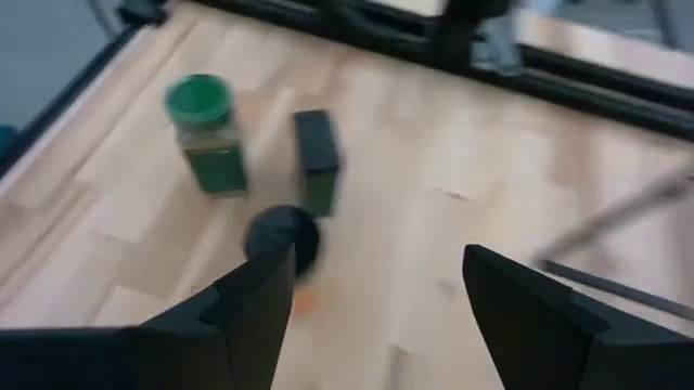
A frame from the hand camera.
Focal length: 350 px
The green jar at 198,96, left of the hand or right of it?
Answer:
left
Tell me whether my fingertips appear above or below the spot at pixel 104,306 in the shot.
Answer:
above
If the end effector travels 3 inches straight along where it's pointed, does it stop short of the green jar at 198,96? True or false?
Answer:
true
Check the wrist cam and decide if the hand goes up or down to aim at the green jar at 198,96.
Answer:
up
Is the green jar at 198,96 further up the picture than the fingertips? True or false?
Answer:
true
